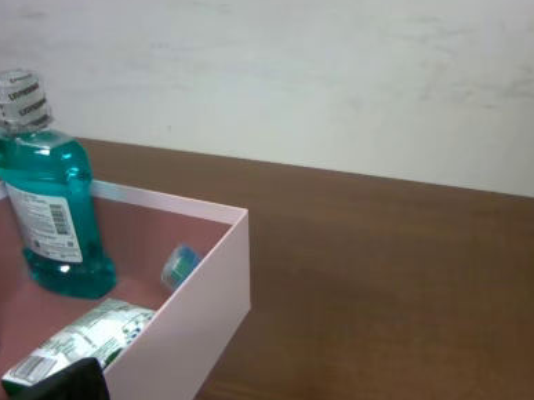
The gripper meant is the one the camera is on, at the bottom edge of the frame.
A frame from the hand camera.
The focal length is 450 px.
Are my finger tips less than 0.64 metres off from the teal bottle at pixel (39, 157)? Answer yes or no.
yes
